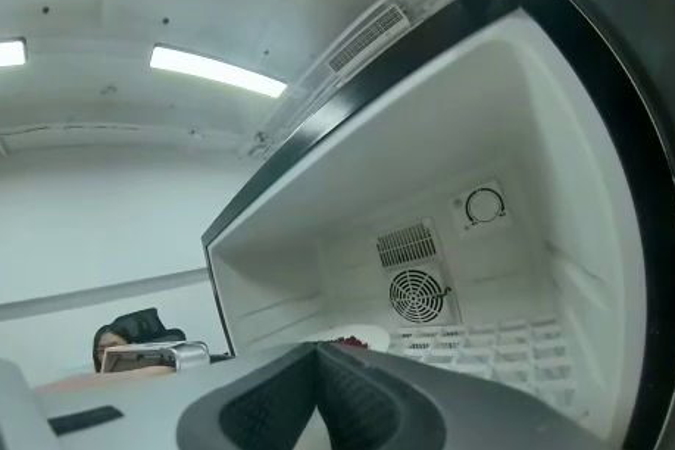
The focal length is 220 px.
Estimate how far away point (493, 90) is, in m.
0.079
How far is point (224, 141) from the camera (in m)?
2.749
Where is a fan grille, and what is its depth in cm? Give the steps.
Location: (419, 294)
Endpoints: (394, 278), (439, 314)
Size in the image = sqrt((439 - 394)^2 + (314 - 278)^2) = 58 px
Physical size: about 7.8 cm
Depth = focal length * physical size / size in the image = 220 * 7.8 / 58 = 29.6 cm
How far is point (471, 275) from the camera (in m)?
0.233
